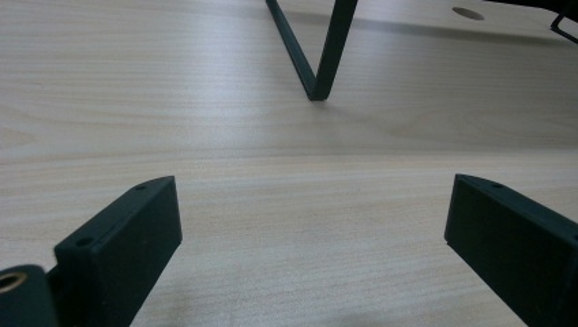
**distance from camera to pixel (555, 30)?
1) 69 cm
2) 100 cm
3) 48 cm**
3

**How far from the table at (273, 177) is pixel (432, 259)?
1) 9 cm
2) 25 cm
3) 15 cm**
1

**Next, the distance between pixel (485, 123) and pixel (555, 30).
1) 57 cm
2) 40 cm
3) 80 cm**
2

